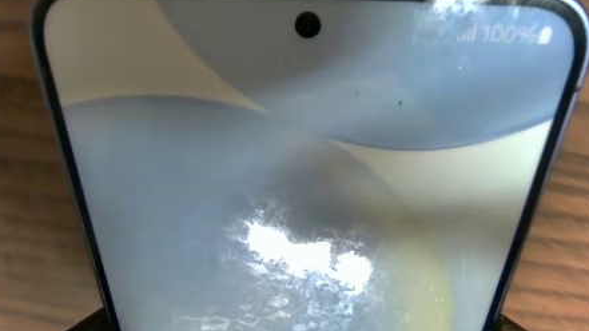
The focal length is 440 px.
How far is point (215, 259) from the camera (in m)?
0.075
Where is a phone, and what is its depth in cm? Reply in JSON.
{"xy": [311, 123], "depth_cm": 6.3}
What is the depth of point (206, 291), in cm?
7.8
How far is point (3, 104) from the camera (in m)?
0.072
